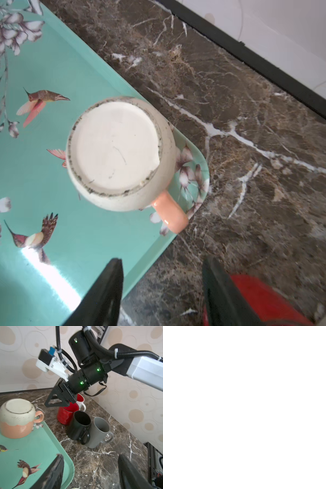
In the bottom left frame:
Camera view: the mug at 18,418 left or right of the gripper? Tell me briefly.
Left, I think.
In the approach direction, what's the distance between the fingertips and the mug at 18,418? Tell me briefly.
15.7cm more.
